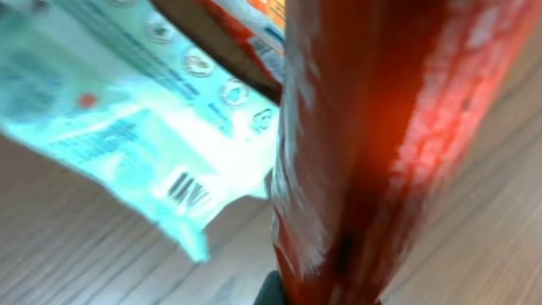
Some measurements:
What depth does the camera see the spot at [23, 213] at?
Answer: approx. 18.5 cm
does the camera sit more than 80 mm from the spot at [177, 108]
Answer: yes
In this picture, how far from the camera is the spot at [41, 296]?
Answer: approx. 19.0 cm
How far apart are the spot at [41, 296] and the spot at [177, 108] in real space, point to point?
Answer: approx. 9.7 cm
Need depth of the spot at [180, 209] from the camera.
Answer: approx. 18.4 cm
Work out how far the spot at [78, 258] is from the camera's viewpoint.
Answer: approx. 19.4 cm
